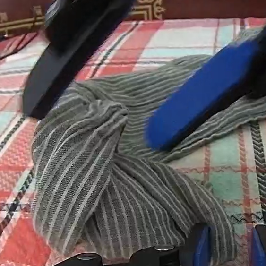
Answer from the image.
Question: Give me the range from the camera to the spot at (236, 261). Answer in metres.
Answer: 0.150

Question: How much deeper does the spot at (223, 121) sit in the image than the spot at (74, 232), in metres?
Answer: 0.094

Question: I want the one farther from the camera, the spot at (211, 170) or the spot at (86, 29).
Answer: spot at (211, 170)

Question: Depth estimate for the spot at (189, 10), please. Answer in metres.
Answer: 0.511

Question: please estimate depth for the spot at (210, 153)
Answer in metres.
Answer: 0.226

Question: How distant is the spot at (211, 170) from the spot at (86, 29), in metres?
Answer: 0.143

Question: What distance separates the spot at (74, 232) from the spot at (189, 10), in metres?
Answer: 0.439

